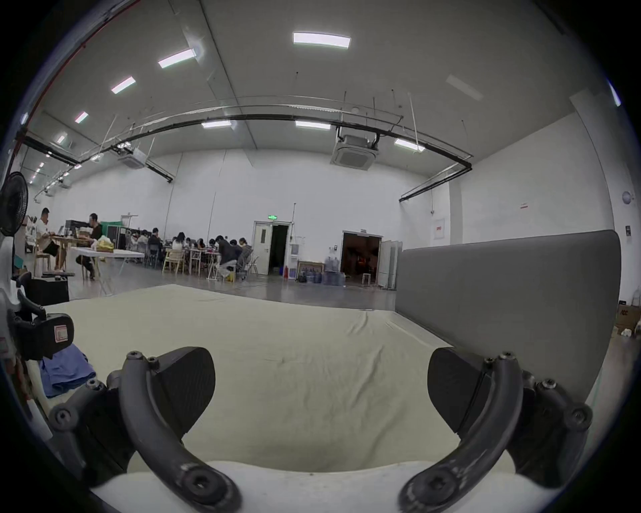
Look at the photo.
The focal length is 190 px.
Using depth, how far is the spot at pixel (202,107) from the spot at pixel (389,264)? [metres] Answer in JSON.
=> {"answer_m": 8.236}
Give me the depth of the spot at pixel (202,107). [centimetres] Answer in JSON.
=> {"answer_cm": 381.7}
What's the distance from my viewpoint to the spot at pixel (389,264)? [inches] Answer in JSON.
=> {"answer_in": 258.8}
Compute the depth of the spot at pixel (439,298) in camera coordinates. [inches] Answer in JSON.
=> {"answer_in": 35.3}
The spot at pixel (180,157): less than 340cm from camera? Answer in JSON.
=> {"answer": false}
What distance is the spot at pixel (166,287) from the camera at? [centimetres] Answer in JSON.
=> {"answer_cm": 120.6}
